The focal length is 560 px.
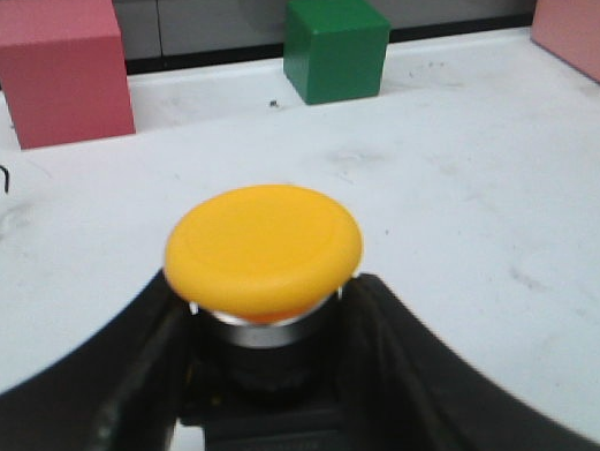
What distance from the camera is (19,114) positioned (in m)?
0.276

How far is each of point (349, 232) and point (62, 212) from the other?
0.189 m

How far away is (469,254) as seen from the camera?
9.93 inches

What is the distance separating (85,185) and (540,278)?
21.1 cm

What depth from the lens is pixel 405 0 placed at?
39.6 centimetres

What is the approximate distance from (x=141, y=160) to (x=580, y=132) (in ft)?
0.821

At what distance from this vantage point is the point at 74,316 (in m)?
0.213

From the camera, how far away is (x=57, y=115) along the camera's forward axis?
0.927 ft

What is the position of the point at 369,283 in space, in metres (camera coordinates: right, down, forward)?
(0.013, 0.011, 0.111)

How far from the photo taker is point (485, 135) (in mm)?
327

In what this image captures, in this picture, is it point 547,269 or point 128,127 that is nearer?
point 547,269

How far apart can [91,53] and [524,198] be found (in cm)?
22.4

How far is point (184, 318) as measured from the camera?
10.5cm

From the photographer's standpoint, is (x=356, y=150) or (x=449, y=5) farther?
(x=449, y=5)

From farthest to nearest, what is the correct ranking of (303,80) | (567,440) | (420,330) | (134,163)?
(303,80) > (134,163) > (420,330) > (567,440)

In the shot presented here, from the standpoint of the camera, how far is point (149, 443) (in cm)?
8.6

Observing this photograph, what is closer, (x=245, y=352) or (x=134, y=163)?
(x=245, y=352)

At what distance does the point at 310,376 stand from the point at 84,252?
0.158 metres

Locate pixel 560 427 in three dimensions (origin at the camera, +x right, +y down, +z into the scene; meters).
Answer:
(0.031, 0.024, 0.072)

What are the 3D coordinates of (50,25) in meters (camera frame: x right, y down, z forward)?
(-0.123, -0.098, 0.267)

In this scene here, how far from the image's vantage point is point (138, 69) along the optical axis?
1.209 ft

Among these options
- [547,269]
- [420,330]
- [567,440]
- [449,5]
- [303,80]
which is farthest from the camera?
[449,5]
